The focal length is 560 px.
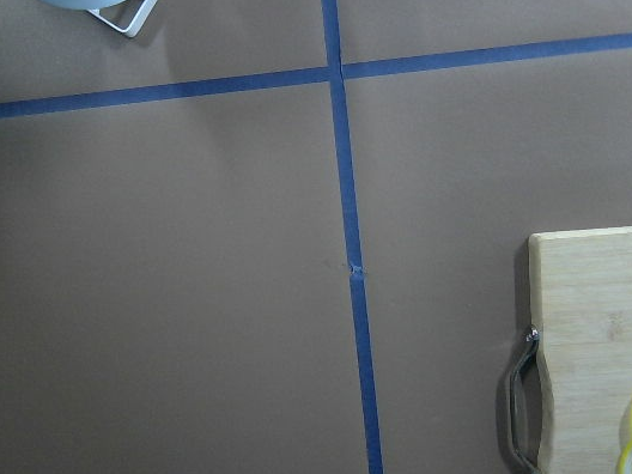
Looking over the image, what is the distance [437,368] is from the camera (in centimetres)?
39.0

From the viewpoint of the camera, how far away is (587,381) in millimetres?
374

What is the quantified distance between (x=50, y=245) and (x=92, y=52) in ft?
0.442

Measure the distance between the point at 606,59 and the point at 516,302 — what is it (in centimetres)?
17.2

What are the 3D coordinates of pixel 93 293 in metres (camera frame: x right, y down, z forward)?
(-0.153, 0.039, 0.382)

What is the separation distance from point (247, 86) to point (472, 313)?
216 millimetres

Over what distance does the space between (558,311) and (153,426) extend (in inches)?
11.26

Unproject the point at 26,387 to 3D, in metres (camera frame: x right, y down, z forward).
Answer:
(-0.203, 0.106, 0.389)

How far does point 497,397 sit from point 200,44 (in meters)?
0.314

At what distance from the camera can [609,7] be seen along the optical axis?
364 millimetres

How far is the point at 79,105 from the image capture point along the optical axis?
36.9cm

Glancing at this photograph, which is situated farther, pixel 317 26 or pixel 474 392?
pixel 474 392

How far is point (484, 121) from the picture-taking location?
0.372m

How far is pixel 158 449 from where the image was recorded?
39.4 cm

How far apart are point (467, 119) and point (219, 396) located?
10.02 inches

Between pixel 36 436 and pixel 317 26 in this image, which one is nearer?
pixel 317 26

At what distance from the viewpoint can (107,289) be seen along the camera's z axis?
38.2 centimetres

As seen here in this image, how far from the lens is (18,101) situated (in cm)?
36.8

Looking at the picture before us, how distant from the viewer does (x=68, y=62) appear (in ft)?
1.200

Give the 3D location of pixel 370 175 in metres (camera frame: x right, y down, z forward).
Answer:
(0.037, -0.042, 0.375)
